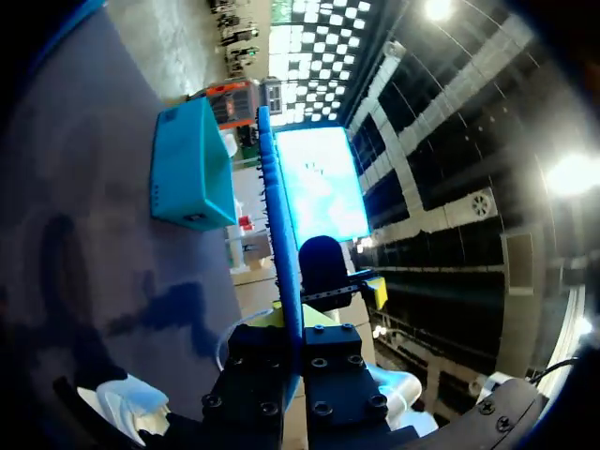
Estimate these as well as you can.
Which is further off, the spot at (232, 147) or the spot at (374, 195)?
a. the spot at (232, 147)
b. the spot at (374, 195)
b

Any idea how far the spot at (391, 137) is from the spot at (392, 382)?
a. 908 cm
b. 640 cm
b

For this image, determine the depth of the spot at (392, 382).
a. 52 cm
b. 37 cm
b

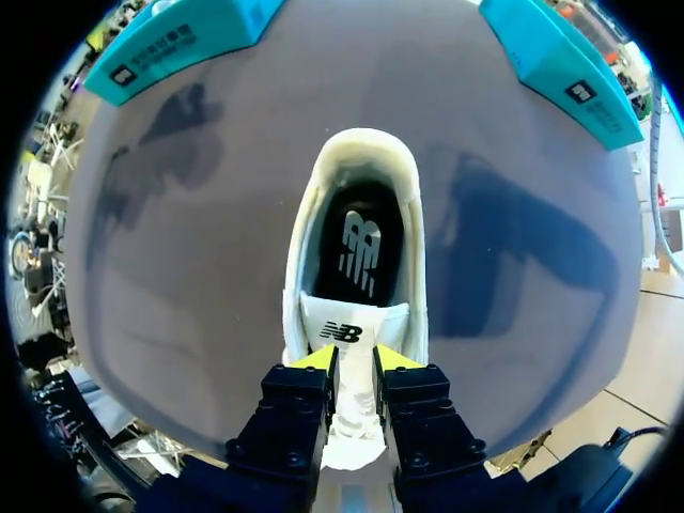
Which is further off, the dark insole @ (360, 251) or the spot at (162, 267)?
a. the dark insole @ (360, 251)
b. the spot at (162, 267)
b

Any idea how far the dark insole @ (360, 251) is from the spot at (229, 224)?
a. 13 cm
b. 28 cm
a

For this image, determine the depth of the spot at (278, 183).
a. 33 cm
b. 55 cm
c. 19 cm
c

